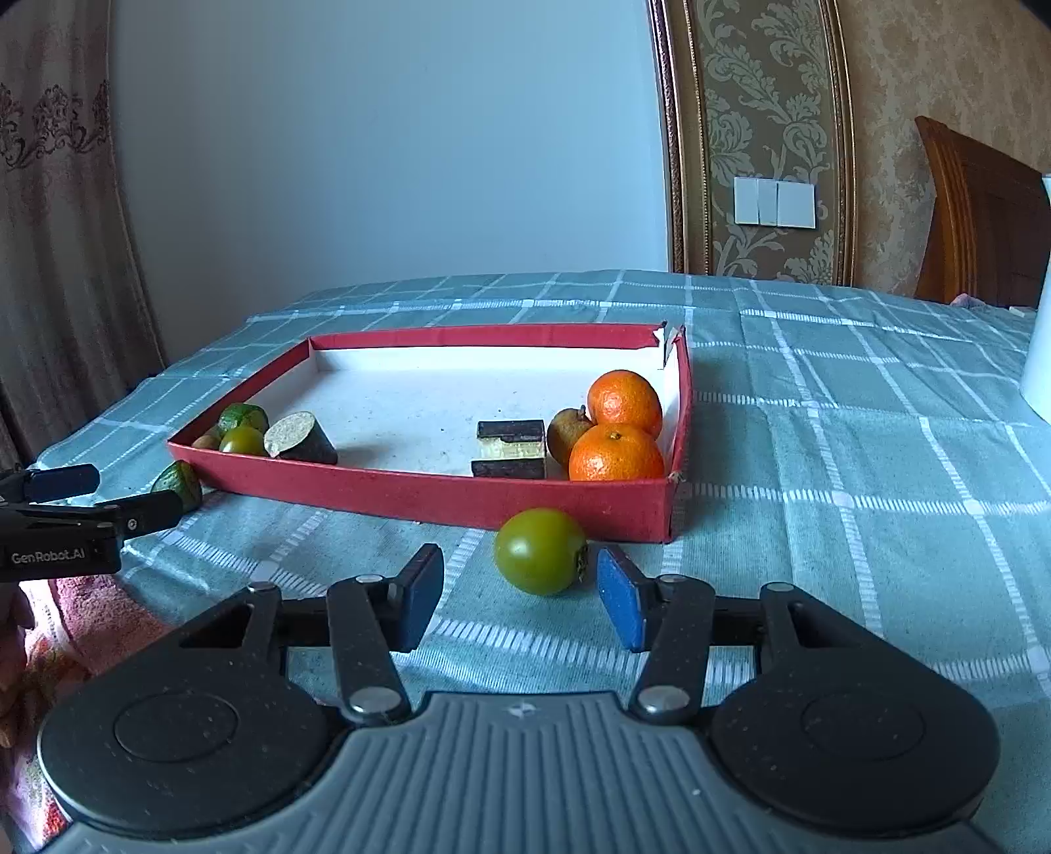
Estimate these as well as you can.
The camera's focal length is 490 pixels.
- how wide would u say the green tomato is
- To fit around the green tomato, the fingers should spread 1.3 inches.
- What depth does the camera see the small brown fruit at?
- In camera coordinates, the small brown fruit has a depth of 9.7 inches.
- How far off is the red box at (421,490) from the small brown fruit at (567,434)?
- Taking depth into account, the small brown fruit and the red box are 3.1 inches apart.
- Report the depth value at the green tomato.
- The photo places the green tomato at a depth of 6.9 inches.
